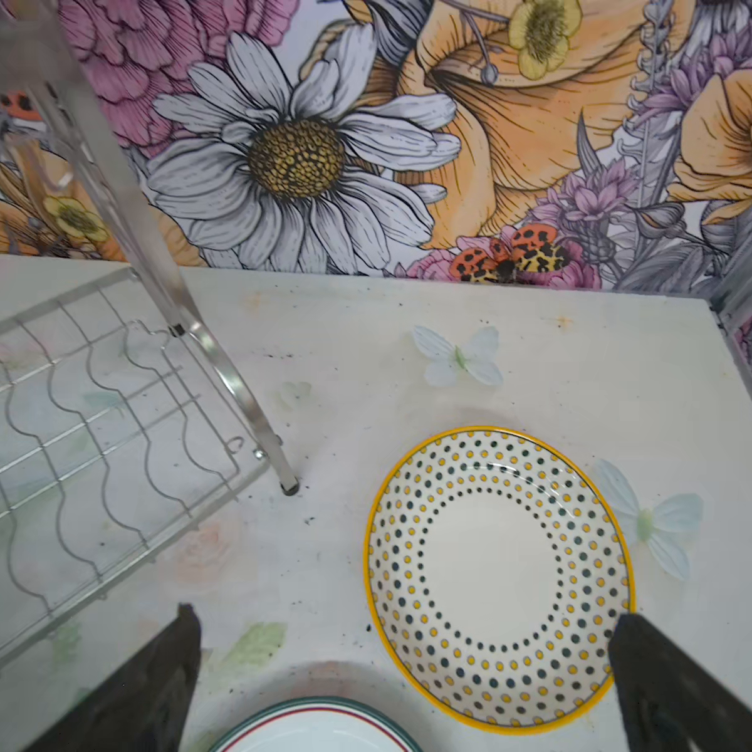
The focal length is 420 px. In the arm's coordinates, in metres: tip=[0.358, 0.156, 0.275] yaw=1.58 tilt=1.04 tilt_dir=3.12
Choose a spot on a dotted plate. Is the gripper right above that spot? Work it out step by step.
Dotted plate: at (498, 581)
Going straight down, the gripper lands at: (390, 669)
Gap right in the image: about 0.086 m
Gap up in the image: about 0.057 m
Image right, in the arm's axes = (cos(yaw), sin(yaw)) = (cos(1.58), sin(1.58)) = (-0.009, 1.000)
Image up, in the arm's axes = (-sin(yaw), cos(yaw)) = (-1.000, -0.009)
Move = gap right * image right + gap up * image up = 0.086 * (-0.009, 1.000) + 0.057 * (-1.000, -0.009) = (-0.058, 0.085) m
New position = tip + move = (0.358, 0.156) + (-0.058, 0.085) = (0.300, 0.241) m
Length of the move = sqrt((-0.058)^2 + 0.085^2) = 0.103 m
Lined up (within 0.02 m)? 0.103 >= 0.02, so no
